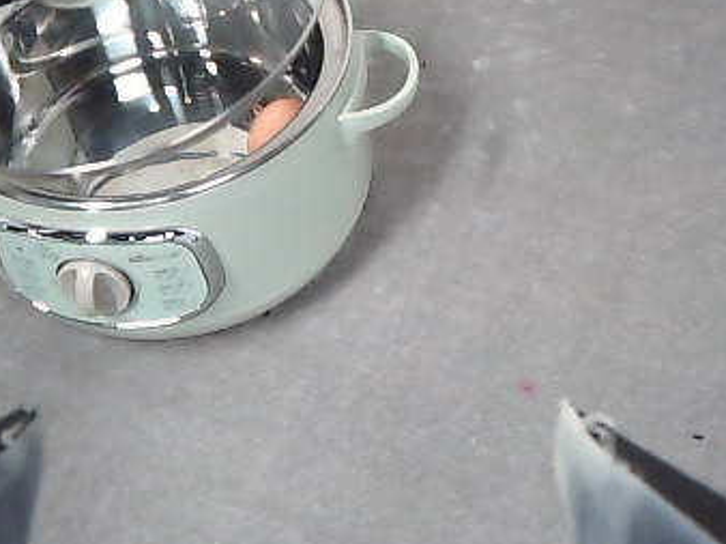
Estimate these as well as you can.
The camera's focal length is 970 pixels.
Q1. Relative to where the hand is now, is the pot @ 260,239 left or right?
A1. left

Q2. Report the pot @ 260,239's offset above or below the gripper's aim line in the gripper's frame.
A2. down 4.2 in

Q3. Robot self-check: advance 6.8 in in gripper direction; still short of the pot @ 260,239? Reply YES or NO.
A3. YES

